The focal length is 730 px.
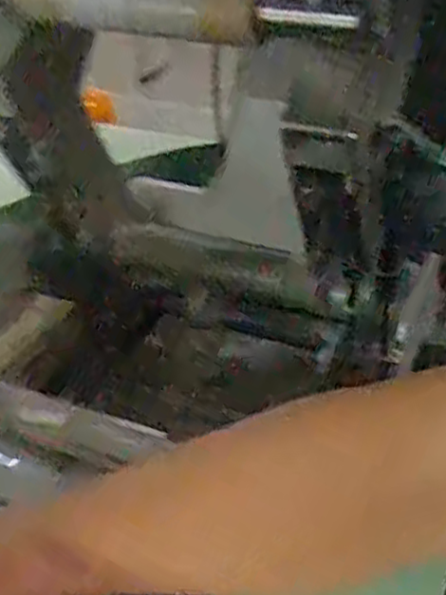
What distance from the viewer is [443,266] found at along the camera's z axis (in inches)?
18.70

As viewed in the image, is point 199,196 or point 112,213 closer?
point 112,213

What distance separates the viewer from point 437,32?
41.1 centimetres

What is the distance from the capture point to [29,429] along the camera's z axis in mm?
466

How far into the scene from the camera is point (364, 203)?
450mm

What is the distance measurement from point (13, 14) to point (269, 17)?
0.602 ft

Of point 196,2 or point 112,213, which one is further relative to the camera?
point 112,213

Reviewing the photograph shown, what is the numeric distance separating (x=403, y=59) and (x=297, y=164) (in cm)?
11.4

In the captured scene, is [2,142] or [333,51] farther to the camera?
[2,142]

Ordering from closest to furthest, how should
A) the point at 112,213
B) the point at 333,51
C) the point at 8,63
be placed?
the point at 333,51 → the point at 8,63 → the point at 112,213

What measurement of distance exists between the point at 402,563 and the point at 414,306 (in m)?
0.262

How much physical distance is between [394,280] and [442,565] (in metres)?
0.259

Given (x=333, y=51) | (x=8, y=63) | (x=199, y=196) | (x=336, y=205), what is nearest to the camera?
(x=333, y=51)

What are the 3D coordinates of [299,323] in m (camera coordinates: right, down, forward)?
(0.065, 0.022, 0.614)

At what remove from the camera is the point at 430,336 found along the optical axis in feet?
1.713

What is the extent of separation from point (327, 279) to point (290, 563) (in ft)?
0.895

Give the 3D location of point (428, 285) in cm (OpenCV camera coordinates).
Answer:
(14.1, -0.8, 49.2)

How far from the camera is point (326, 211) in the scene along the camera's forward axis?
0.468 meters

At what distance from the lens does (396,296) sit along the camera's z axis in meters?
0.511

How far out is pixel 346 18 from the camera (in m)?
0.388

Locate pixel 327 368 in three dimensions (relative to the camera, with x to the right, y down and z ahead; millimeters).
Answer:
(85, 57, 580)

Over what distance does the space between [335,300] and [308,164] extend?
0.443 feet

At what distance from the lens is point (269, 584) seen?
28.5 cm
